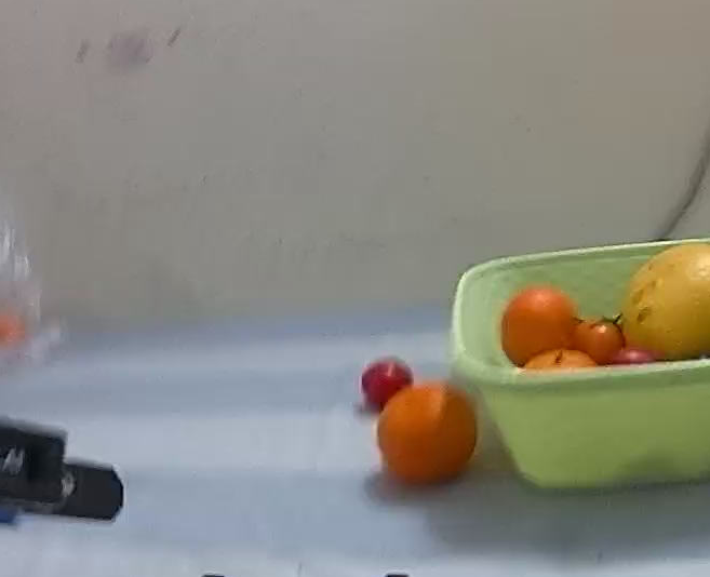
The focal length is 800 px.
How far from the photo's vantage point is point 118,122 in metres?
0.580

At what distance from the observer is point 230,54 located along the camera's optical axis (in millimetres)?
548

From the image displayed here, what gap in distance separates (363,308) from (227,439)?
0.585 feet

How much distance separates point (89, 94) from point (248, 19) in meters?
0.138

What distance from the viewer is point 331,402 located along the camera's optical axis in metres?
0.450

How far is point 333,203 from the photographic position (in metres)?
0.563

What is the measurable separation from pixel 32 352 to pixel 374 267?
0.897 feet

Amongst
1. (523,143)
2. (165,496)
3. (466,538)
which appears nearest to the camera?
(466,538)

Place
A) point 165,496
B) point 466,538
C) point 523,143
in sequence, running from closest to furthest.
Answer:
point 466,538, point 165,496, point 523,143

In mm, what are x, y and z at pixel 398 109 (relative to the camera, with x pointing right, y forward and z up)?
(29, 532, 121)

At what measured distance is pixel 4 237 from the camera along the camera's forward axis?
23.46 inches

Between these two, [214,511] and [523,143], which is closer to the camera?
[214,511]

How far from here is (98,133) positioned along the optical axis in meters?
0.586

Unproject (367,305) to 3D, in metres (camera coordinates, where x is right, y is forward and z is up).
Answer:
(0.009, 0.578, -0.012)

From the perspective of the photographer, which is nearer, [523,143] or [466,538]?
[466,538]

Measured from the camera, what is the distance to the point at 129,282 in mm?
619

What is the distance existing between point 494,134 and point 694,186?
136mm

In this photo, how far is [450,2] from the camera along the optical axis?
503 millimetres

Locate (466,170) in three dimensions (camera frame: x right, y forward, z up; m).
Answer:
(0.074, 0.533, 0.080)

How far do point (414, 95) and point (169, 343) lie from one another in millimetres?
257

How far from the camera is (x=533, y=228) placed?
0.530 meters

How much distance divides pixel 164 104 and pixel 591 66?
29.9 centimetres

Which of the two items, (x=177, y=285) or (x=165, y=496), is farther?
(x=177, y=285)
